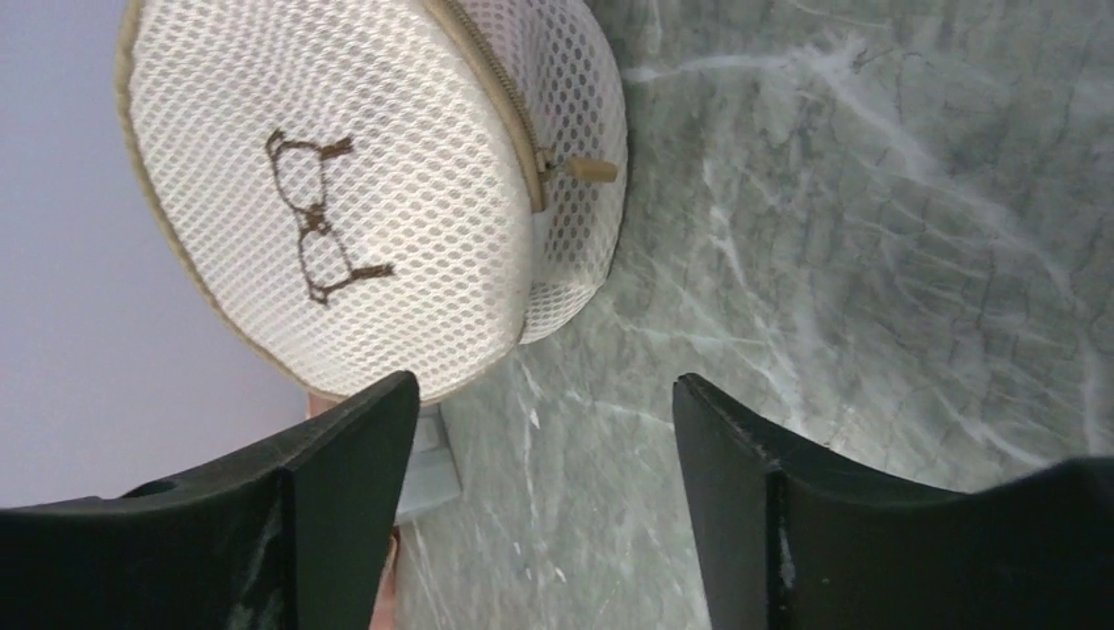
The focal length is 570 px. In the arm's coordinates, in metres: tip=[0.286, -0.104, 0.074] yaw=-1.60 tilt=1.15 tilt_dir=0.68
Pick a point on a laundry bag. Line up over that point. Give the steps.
Laundry bag: pixel (377, 141)
Spot straight below the gripper: (714, 357)
Offset right in the image ~ -0.040 m
Offset up in the image ~ 0.065 m
Image right, in the arm's axes = (cos(yaw), sin(yaw)) = (cos(-1.60), sin(-1.60)) = (-0.029, -1.000)
Image up, in the arm's axes = (-sin(yaw), cos(yaw)) = (1.000, -0.029)
Move = offset right * image right + offset up * image up = -0.040 * (-0.029, -1.000) + 0.065 * (1.000, -0.029) = (0.066, 0.038) m
Goal = tip + move = (0.286, -0.104) + (0.066, 0.038) = (0.352, -0.066) m
Length of the move = sqrt(0.066**2 + 0.038**2) = 0.076 m
Lined up before moving (within 0.02 m)? 0.076 >= 0.02, so no
